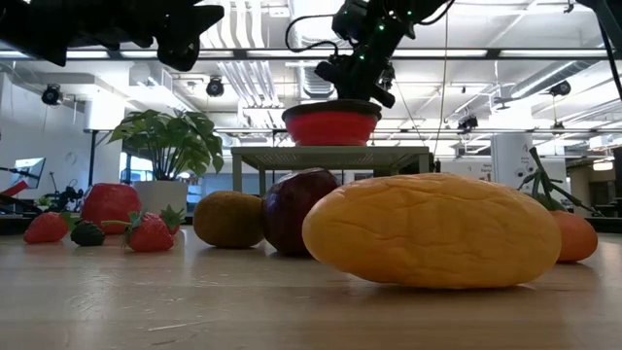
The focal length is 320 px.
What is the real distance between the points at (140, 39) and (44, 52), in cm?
11.0
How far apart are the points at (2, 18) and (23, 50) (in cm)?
3.9
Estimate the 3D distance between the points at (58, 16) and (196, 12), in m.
0.14
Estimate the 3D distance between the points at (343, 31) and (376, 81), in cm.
11.8
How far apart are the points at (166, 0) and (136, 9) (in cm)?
2.9
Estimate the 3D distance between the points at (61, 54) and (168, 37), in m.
0.13
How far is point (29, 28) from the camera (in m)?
0.36
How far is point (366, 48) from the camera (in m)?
0.57
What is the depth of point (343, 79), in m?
0.54
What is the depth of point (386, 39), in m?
0.55
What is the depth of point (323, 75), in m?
0.55
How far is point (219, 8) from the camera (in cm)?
34.6
